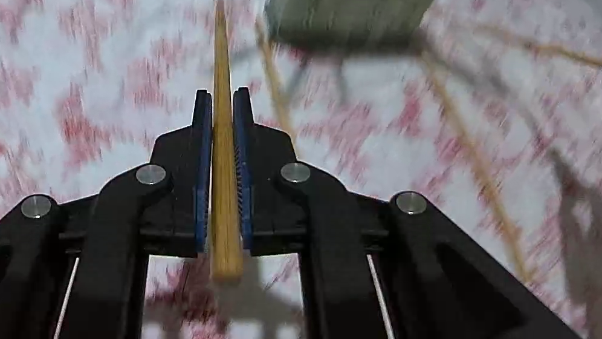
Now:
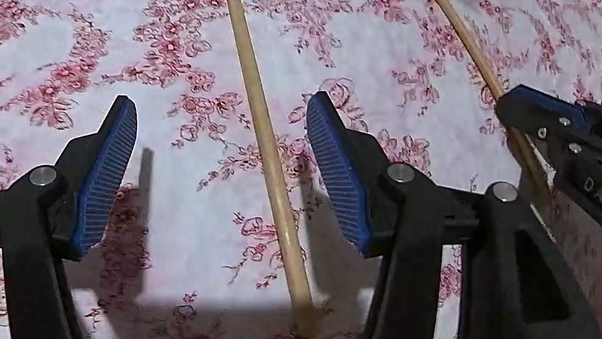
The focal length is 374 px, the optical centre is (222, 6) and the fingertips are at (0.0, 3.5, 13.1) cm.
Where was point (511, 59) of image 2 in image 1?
[506, 162]
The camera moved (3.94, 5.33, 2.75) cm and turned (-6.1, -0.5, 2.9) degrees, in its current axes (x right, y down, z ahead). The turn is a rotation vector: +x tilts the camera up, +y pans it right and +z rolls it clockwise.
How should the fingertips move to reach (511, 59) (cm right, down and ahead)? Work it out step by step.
Same point in image 1: (506, 162)
Lens distortion: too large to triangulate
Depth ≈ 19.9 cm
Right of the camera ≈ 19.9 cm
Down from the camera ≈ 3.6 cm
Offset = (right, down, depth) − fingertips = (19.9, 3.6, 19.9) − (0.0, 3.5, 13.1) = (19.9, 0.1, 6.8) cm
Between the fingers? no
